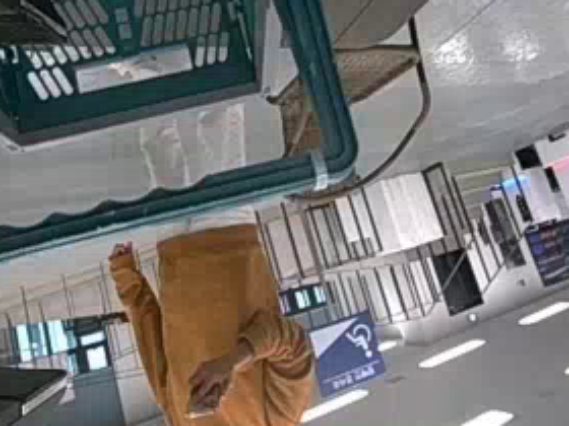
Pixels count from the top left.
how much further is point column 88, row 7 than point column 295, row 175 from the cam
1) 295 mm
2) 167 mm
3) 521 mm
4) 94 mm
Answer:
2
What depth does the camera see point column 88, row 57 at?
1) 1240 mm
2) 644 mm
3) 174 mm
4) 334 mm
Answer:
4
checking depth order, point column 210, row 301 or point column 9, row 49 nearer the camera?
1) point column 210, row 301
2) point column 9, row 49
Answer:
2
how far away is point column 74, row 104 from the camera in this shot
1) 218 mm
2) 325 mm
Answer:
2
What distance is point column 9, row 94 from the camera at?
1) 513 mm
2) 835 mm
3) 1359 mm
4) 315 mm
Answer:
4
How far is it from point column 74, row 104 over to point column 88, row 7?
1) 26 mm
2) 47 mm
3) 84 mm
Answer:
3
